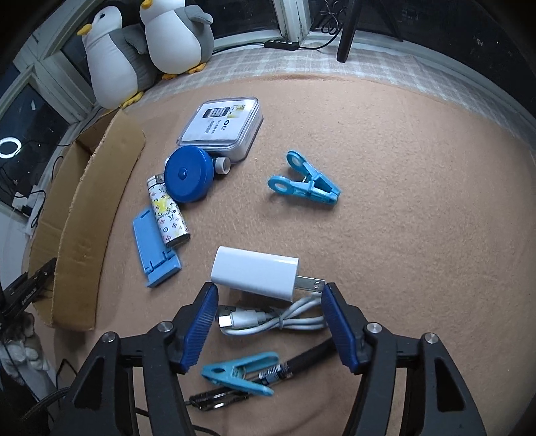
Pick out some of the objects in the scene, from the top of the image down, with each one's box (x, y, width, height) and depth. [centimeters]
1. clear plastic box: [177, 97, 86, 66], 16.4 cm
2. blue tape measure: [164, 146, 50, 57], 15.9 cm
3. blue clothespin: [268, 150, 73, 54], 14.5 cm
4. patterned lighter: [147, 174, 44, 73], 15.5 cm
5. white USB cable: [218, 295, 108, 41], 12.0 cm
6. black pen: [185, 338, 151, 73], 10.9 cm
7. blue clothespin: [201, 352, 78, 44], 10.8 cm

